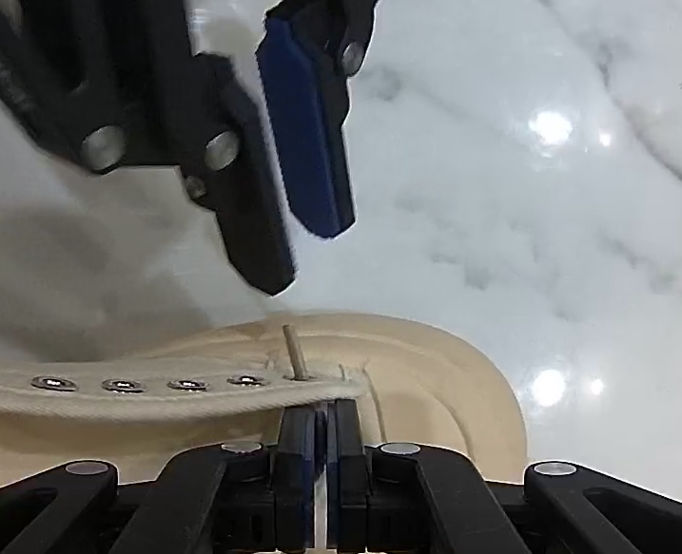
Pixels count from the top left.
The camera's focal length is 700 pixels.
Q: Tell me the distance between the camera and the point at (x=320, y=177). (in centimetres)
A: 16.1
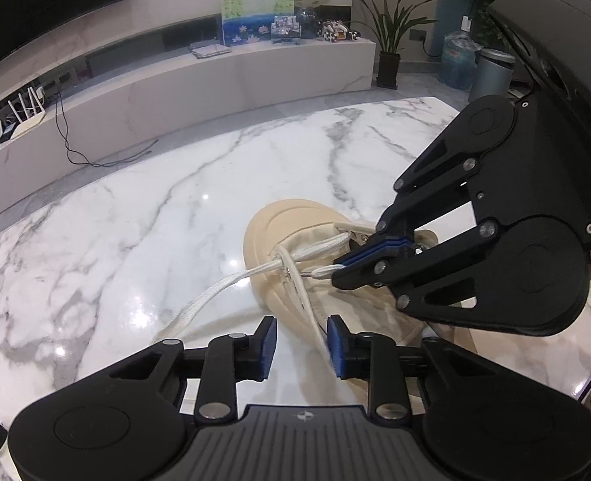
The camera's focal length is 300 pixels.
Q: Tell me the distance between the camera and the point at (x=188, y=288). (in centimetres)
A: 26.7
